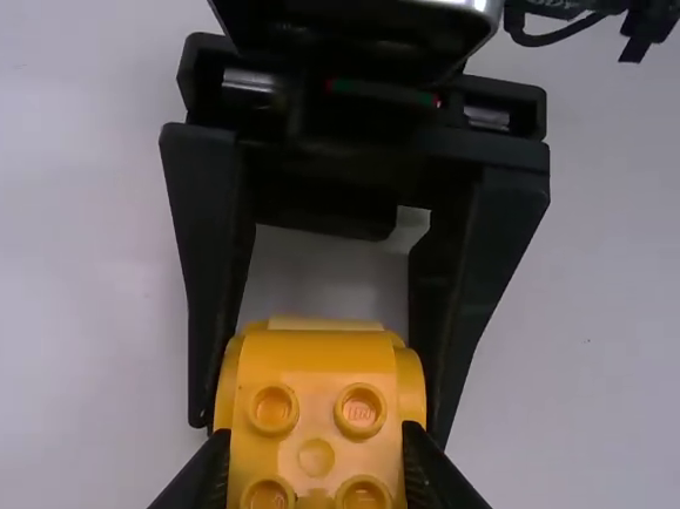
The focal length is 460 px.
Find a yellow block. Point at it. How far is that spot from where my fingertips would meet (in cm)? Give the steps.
Where the fingertips would meet: at (316, 452), depth ≈ 9.5 cm
Yellow block: at (316, 398), depth ≈ 8.9 cm
Forward = object depth − fingertip depth = 8.9 − 9.5 = -0.6 cm
Right of the fingertips ≈ 0.0 cm
Down from the fingertips ≈ -1.3 cm
Distance = √(forward² + right² + down²) = √((-0.6)² + 0.0² + (-1.3)²) = 1.4 cm
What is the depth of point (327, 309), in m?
0.17
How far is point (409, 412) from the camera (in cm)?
9.3
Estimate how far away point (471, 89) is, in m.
0.12
